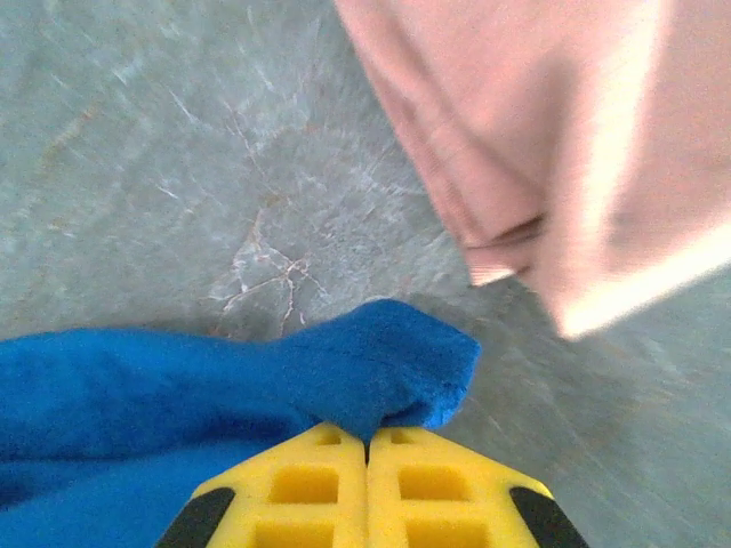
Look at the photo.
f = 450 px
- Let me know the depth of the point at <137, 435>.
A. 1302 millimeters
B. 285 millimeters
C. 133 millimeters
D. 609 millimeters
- C
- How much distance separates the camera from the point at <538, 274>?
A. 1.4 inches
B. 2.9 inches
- B
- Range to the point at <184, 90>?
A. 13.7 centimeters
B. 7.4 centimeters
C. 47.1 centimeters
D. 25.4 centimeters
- A
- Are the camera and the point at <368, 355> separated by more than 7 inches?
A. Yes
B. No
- B
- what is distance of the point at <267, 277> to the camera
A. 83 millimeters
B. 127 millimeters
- B
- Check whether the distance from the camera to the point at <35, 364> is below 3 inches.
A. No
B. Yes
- A
